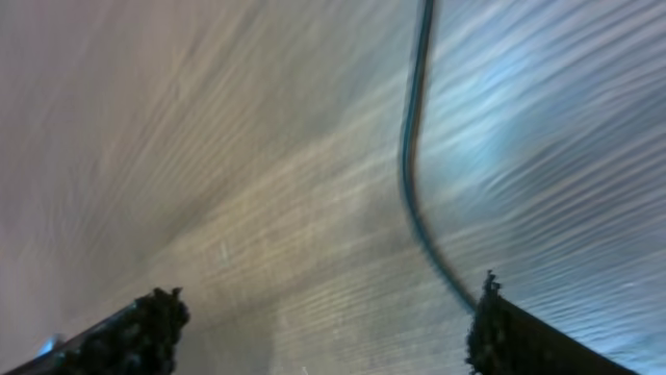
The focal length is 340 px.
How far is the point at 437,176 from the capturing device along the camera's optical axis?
181 mm

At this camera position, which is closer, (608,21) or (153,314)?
(153,314)

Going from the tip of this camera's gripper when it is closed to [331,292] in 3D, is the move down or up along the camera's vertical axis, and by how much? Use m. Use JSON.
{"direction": "down", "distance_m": 0.035}

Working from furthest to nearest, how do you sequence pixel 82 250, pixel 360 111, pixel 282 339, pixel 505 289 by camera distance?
pixel 82 250 > pixel 282 339 > pixel 360 111 > pixel 505 289

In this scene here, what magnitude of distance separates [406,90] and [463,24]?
0.041 metres

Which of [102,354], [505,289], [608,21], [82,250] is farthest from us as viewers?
[82,250]

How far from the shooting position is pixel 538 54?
0.154m

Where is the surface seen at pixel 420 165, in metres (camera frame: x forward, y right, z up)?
(0.185, 0.050, 0.011)

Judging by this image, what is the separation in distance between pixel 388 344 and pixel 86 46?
38.3cm

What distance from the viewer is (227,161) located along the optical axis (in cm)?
25.4

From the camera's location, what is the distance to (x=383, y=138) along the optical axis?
0.193 m

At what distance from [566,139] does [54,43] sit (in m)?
0.472

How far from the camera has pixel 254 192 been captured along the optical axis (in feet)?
0.800

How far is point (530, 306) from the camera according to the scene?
0.547 ft

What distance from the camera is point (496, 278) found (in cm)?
17.2

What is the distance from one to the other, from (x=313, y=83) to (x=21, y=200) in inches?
18.24

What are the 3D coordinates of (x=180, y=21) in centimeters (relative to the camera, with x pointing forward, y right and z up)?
(26.3, -11.7, 12.9)

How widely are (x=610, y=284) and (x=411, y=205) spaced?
0.314 ft

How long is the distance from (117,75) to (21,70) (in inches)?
7.81

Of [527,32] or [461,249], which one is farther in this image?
[461,249]

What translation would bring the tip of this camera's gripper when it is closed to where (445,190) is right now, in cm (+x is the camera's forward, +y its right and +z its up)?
(8.5, 6.2, 3.3)

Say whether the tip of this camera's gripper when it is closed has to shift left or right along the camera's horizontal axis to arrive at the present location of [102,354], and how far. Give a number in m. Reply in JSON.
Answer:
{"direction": "left", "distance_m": 0.043}

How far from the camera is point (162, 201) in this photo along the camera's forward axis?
0.295 m

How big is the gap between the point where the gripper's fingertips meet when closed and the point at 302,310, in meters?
0.150

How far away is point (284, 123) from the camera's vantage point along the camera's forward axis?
0.739ft

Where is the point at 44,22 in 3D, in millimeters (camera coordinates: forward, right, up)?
(365, -311, 178)
